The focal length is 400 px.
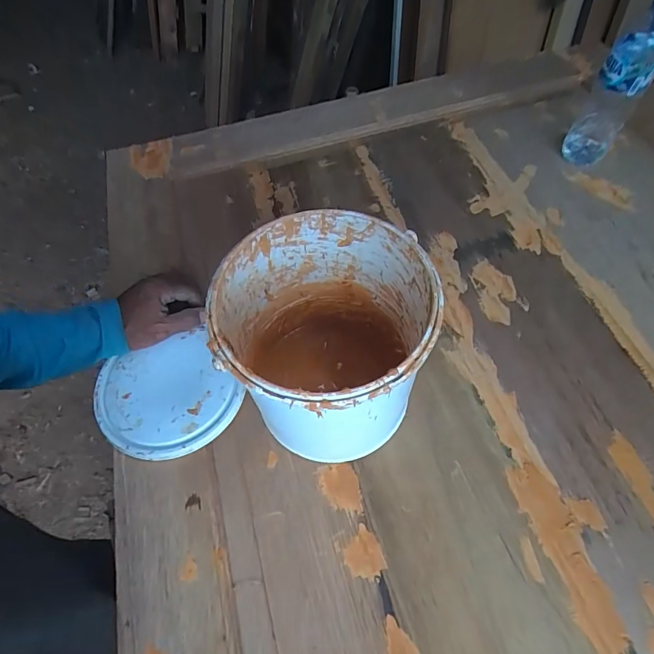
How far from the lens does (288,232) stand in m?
0.366

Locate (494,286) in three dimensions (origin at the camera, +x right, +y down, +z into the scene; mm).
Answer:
(226, -55, 539)

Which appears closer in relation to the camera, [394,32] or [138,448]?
[138,448]

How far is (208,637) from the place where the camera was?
0.357 metres

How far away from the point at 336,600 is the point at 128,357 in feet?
1.139

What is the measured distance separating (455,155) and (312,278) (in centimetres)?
41.3

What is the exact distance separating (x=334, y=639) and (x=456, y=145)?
72.1 centimetres

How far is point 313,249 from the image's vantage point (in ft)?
1.299

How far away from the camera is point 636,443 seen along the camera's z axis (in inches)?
16.93

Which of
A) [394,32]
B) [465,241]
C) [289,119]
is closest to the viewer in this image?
[465,241]

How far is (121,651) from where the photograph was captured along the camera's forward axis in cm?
35.2

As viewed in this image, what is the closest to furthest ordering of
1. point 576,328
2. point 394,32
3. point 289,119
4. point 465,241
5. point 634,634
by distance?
point 634,634
point 576,328
point 465,241
point 289,119
point 394,32

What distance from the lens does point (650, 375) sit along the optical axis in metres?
0.469

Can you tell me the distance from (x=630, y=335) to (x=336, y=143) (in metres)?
0.539

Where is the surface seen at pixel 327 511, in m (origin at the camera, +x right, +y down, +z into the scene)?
(0.000, 0.188, 0.408)

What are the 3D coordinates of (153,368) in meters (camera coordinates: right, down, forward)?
(-0.210, 0.050, 0.486)

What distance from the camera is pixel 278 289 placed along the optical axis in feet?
1.384

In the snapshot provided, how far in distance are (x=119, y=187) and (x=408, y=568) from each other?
0.702 metres

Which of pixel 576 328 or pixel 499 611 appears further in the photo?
pixel 576 328

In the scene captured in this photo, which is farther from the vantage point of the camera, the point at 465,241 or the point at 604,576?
the point at 465,241

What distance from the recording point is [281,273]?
16.04 inches

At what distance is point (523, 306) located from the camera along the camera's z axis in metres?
0.518

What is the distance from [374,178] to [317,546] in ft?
1.778
